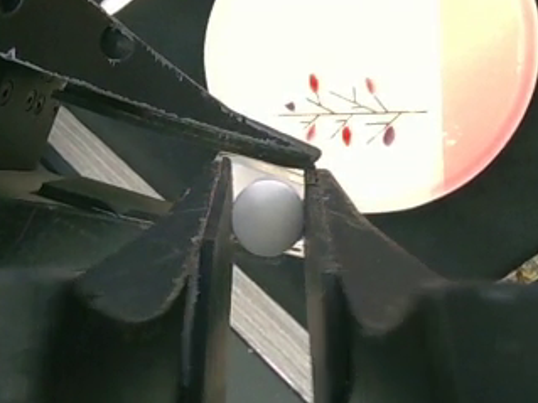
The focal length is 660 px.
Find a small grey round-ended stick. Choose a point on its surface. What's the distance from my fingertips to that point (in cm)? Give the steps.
Where the fingertips would meet: pixel (271, 185), depth ≈ 14.9 cm
Small grey round-ended stick: pixel (269, 208), depth ≈ 13.0 cm
Forward = object depth − fingertip depth = 13.0 − 14.9 = -1.9 cm
Right of the fingertips ≈ 0.0 cm
Down from the fingertips ≈ 0.2 cm
Total distance = √(forward² + right² + down²) = √((-1.9)² + 0.0² + 0.2²) = 1.9 cm
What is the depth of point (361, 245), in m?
0.098
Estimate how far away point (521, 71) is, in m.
0.389
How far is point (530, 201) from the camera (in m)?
0.384
